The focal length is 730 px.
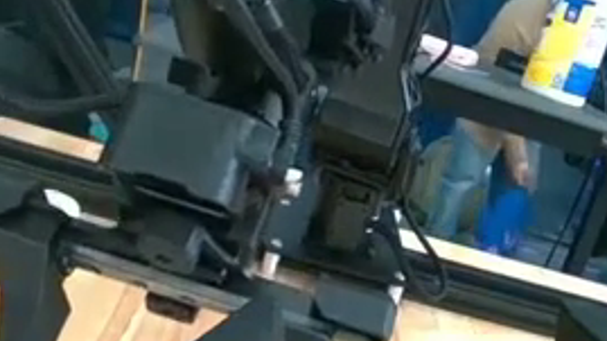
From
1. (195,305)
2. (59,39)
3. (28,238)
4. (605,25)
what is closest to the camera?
(28,238)

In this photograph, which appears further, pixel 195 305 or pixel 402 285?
pixel 402 285

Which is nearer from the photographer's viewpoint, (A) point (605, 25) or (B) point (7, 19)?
(B) point (7, 19)

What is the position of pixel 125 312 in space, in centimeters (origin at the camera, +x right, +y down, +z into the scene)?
(-11.5, 9.2, 48.2)

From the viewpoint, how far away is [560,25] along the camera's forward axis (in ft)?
3.677

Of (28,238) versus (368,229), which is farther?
(368,229)

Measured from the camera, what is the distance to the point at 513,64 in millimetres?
1261

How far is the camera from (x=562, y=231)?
113.95 inches

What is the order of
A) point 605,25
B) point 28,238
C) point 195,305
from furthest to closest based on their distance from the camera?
point 605,25, point 195,305, point 28,238

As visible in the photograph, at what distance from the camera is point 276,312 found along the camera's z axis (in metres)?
0.102

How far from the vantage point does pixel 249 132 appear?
259mm

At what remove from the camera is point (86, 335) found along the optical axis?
0.445 m

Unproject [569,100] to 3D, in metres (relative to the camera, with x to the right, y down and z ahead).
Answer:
(0.426, -0.112, 1.143)

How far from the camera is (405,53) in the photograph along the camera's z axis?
56.9 cm

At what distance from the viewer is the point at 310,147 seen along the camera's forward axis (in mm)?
609

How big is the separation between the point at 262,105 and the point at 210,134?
5.4cm

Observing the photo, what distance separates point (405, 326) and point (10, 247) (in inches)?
14.16

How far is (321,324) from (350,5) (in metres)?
0.149

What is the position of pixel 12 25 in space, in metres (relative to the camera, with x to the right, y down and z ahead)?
(-0.231, -0.115, 0.609)

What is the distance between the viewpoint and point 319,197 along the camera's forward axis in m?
0.627

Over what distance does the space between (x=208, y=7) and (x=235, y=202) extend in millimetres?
75

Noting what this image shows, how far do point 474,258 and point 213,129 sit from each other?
54.2 cm

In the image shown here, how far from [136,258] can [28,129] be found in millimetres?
493
